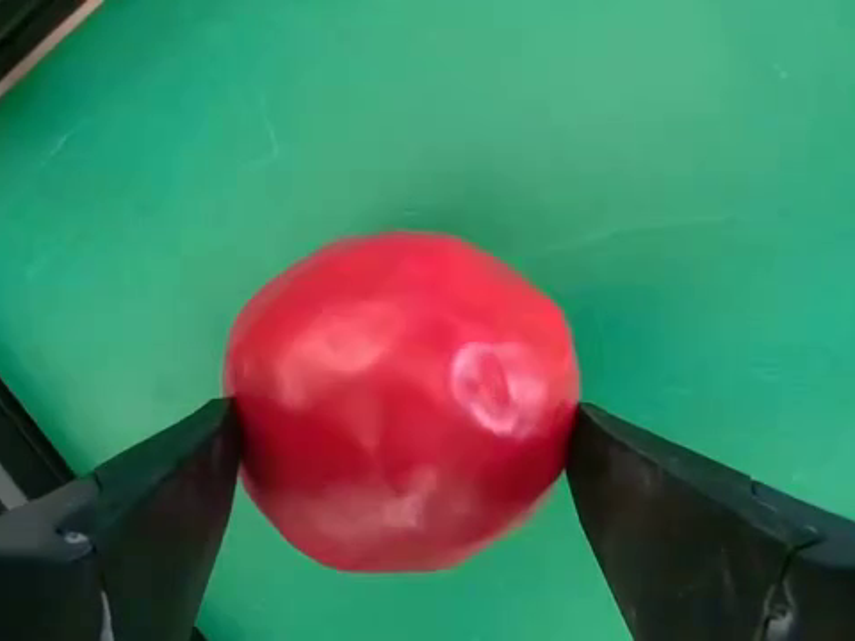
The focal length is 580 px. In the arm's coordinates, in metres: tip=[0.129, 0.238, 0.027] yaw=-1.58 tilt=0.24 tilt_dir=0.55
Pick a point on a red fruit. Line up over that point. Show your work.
Red fruit: at (399, 367)
Spot straight below the gripper: (409, 426)
Offset right in the picture: about 0.000 m
Offset up in the picture: about 0.015 m
Picture right, in the arm's axes = (cos(yaw), sin(yaw)) = (cos(-1.58), sin(-1.58)) = (-0.009, -1.000)
Picture up, in the arm's axes = (-sin(yaw), cos(yaw)) = (1.000, -0.009)
Move = offset right * picture right + offset up * picture up = 0.000 * (-0.009, -1.000) + 0.015 * (1.000, -0.009) = (0.015, 0.000) m
New position = tip + move = (0.129, 0.238) + (0.015, 0.000) = (0.144, 0.238) m
Distance to move = sqrt(0.015^2 + 0.000^2) = 0.015 m
Lined up to begin with (within 0.02 m)? 0.015 < 0.02, so yes
